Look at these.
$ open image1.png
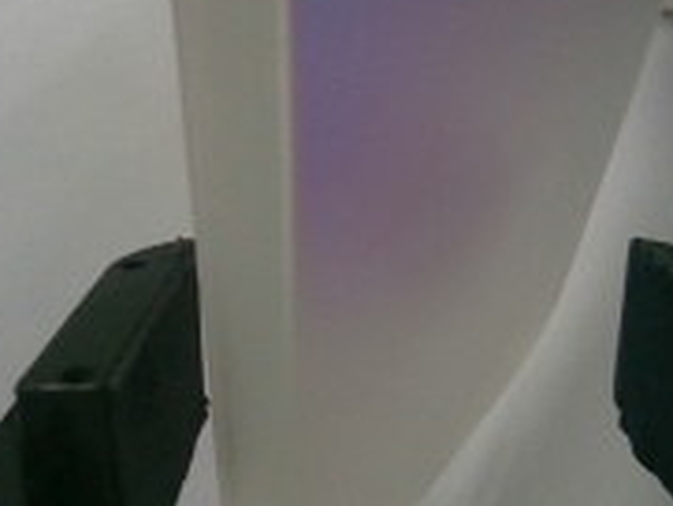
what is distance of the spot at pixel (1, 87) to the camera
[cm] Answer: 23.6
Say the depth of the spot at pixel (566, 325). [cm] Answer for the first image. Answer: 19.0
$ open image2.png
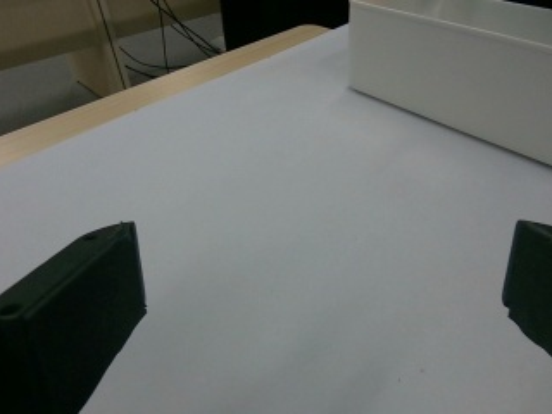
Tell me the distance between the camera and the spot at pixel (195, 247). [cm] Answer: 25.7
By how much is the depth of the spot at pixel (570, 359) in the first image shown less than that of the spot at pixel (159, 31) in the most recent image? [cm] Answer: 202.6
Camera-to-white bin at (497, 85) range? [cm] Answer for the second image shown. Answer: 30.4
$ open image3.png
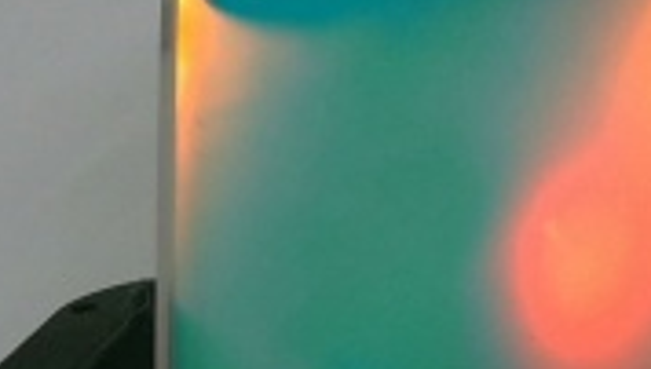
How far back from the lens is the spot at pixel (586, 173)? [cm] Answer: 7.7
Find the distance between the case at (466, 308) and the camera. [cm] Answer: 7.6
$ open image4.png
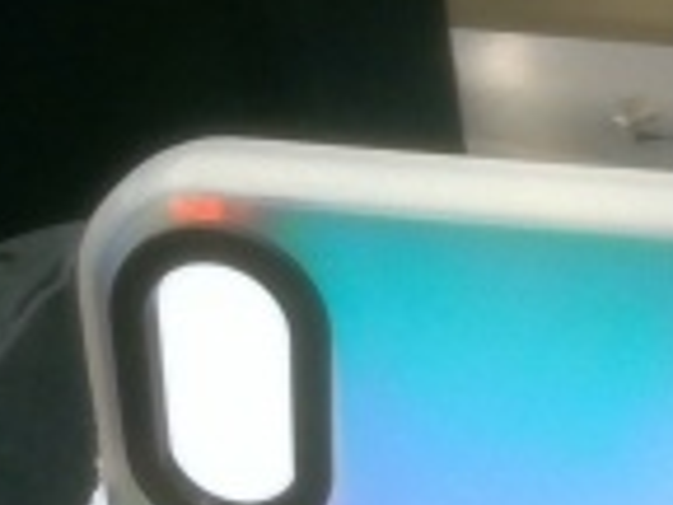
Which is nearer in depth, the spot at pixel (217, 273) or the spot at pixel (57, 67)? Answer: spot at pixel (217, 273)
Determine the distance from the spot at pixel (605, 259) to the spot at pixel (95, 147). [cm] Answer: 142.5
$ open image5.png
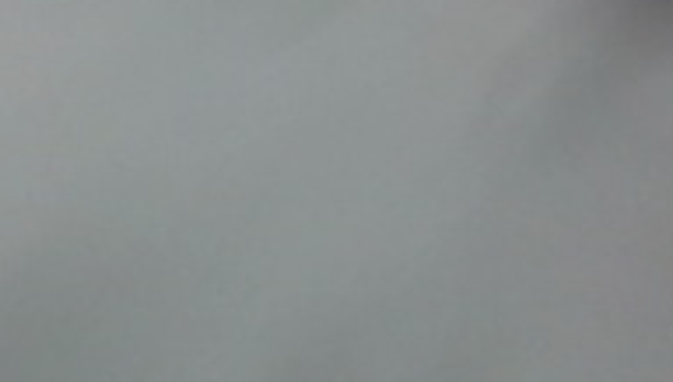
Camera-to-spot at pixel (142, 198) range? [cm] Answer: 24.9
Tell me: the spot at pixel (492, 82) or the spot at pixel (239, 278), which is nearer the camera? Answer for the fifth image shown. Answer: spot at pixel (239, 278)
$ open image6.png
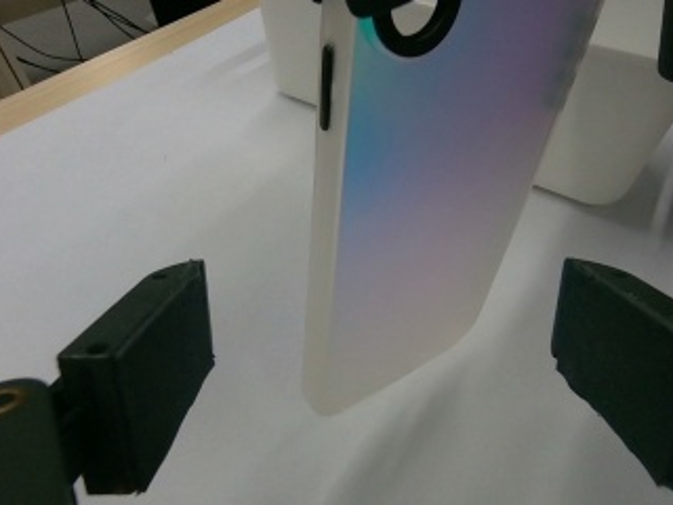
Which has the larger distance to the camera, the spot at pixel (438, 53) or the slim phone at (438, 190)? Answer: slim phone at (438, 190)
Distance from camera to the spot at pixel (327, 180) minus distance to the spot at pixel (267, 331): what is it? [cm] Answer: -12.6
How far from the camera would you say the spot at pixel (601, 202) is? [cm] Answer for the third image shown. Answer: 7.6
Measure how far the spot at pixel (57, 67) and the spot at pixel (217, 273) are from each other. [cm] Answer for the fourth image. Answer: 137.9
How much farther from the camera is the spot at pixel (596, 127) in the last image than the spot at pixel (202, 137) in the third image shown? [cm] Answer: 15.7
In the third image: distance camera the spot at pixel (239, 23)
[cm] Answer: 8.3
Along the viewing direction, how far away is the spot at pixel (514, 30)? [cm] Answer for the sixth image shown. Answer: 9.8
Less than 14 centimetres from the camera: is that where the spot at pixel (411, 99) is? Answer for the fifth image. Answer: nope
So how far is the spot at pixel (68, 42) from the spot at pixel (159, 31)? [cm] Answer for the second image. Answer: 85.6
